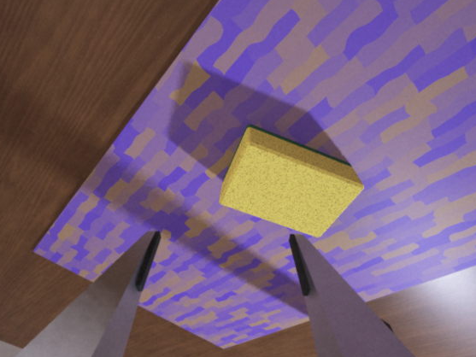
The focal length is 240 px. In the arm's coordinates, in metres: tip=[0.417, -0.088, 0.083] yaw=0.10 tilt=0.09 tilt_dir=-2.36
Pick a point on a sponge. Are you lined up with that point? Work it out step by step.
Sponge: pixel (288, 182)
Going straight down, the gripper lands at: (238, 135)
Offset right in the picture ~ 0.041 m
Offset up in the picture ~ -0.020 m
Picture right, in the arm's axes = (cos(yaw), sin(yaw)) = (cos(0.10), sin(0.10)) = (0.995, 0.100)
Picture up, in the arm's axes = (-sin(yaw), cos(yaw)) = (-0.100, 0.995)
Move = offset right * picture right + offset up * picture up = 0.041 * (0.995, 0.100) + (-0.020) * (-0.100, 0.995) = (0.043, -0.016) m
Target = tip + move = (0.417, -0.088) + (0.043, -0.016) = (0.460, -0.104) m
Length of the move = sqrt(0.043**2 + (-0.016)**2) = 0.046 m
Lined up (within 0.02 m)? 0.046 >= 0.02, so no
